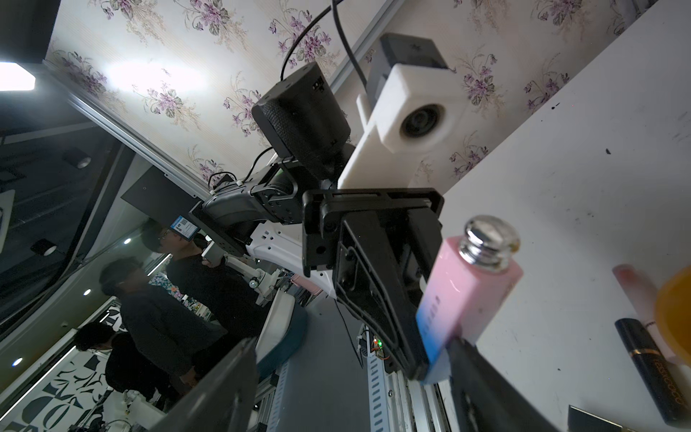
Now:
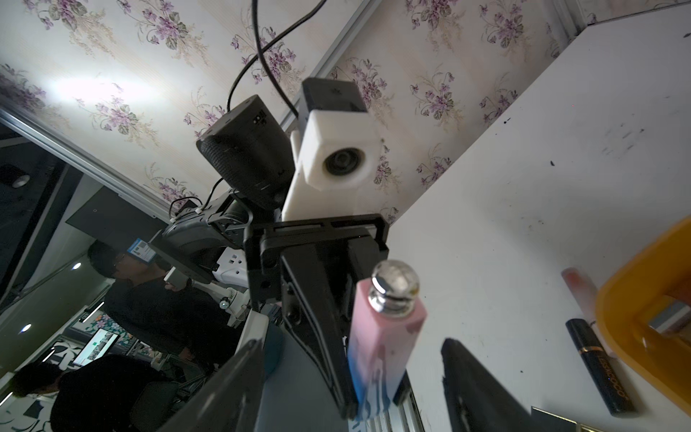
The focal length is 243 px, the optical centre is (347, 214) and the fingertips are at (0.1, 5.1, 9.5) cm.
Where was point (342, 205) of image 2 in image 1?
[400, 175]
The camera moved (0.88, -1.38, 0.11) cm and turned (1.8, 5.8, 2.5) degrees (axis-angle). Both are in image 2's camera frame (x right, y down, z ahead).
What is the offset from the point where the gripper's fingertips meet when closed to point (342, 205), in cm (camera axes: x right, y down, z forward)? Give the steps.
Same point in image 1: (400, 175)
Lens distortion: small, but non-square pixels can throw off triangulation
Depth by eye: about 16.6 cm
Right of the camera = (x - centre x) * depth / focal length = (342 - 347) * 16.6 / 243 = -0.3 cm
Down from the camera = (y - centre y) * depth / focal length = (205 - 214) * 16.6 / 243 = -0.6 cm
Offset = (right, down, depth) - fingertips = (-0.3, -0.6, 16.6) - (0.1, 5.1, 9.5) = (-0.4, -5.7, 7.1) cm
Between the fingers? no
